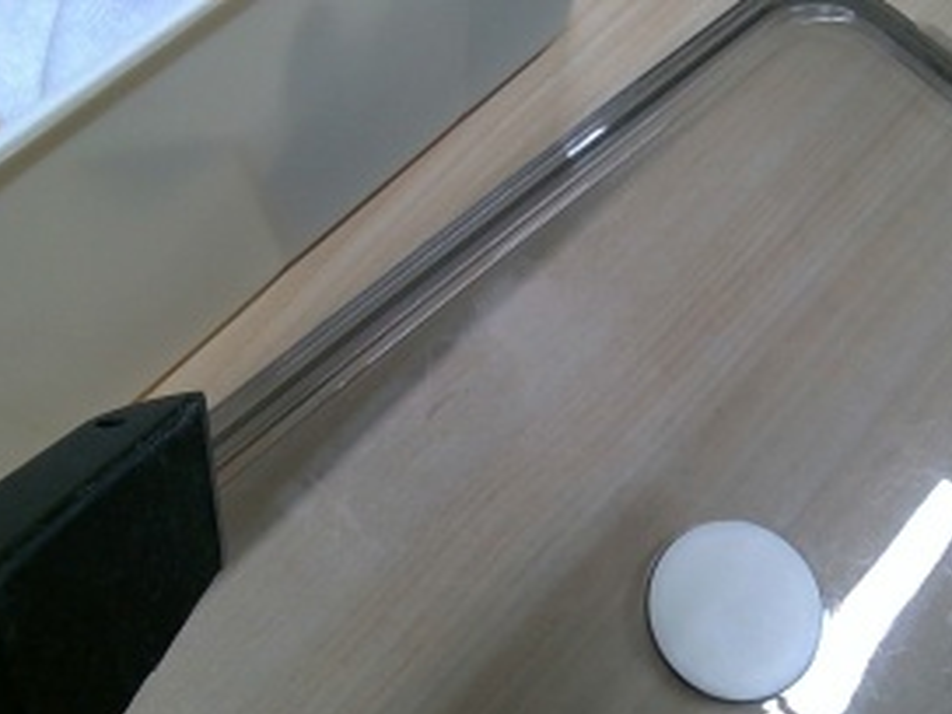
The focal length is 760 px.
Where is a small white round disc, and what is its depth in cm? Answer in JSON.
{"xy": [733, 593], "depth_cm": 15.4}
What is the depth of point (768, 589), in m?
0.154
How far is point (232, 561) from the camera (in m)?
0.155
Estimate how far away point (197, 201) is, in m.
0.130
